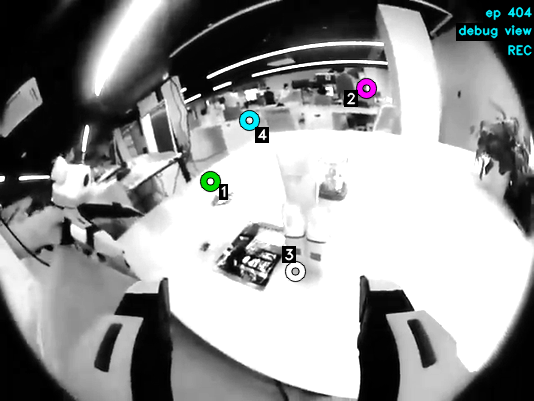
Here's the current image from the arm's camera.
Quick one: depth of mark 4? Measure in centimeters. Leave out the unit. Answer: 262
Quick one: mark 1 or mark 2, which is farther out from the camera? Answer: mark 2
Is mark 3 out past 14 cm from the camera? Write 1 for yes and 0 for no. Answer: 1
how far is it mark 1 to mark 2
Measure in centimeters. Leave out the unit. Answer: 491
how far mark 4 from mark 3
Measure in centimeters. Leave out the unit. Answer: 276
